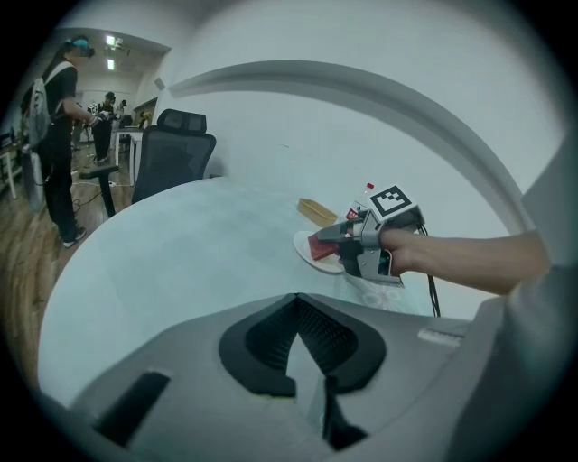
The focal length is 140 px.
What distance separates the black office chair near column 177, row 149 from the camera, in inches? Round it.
About 28 in

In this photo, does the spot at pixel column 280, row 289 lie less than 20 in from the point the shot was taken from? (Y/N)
Y

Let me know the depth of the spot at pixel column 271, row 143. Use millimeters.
About 834 mm

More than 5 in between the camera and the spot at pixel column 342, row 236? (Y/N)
Y

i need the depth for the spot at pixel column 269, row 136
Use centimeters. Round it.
About 83 cm

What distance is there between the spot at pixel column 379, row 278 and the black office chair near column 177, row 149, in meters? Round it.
About 1.23 m

